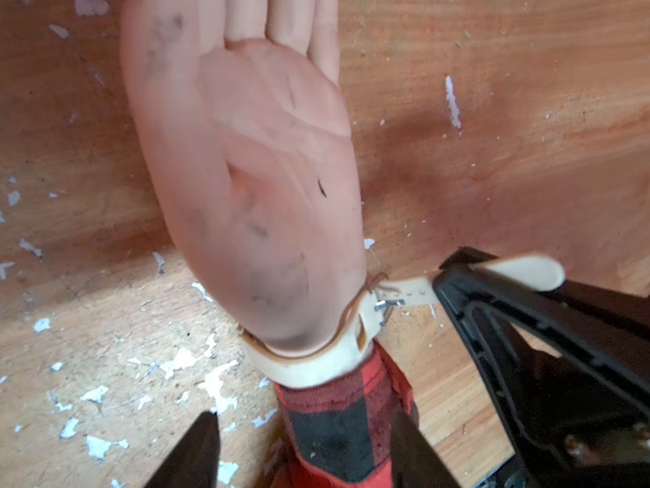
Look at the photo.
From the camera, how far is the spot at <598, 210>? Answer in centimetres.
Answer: Approximately 29.6 centimetres.
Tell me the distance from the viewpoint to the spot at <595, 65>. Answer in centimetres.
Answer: Approximately 24.9 centimetres.
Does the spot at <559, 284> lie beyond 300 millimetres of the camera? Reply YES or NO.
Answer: NO.
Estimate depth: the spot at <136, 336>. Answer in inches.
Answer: Approximately 5.2 inches.
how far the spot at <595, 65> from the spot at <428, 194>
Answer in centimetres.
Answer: Approximately 17.2 centimetres.
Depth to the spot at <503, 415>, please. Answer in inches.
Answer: Approximately 5.7 inches.
